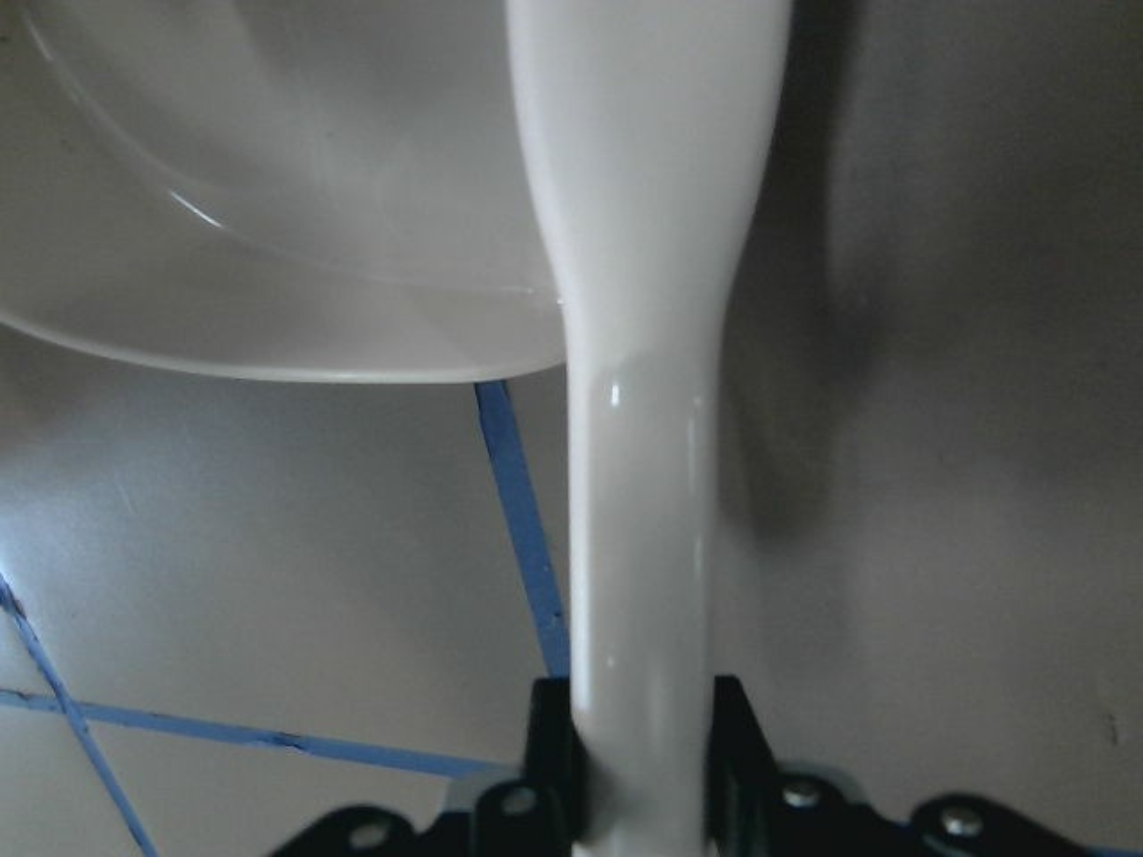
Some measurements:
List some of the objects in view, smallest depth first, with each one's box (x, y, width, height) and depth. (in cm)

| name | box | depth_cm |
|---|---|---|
| white bowl | [0, 0, 563, 382] | 19.3 |
| blue tape | [475, 380, 95, 297] | 20.9 |
| blue tape | [79, 703, 416, 75] | 28.0 |
| blue tape | [0, 573, 157, 284] | 32.4 |

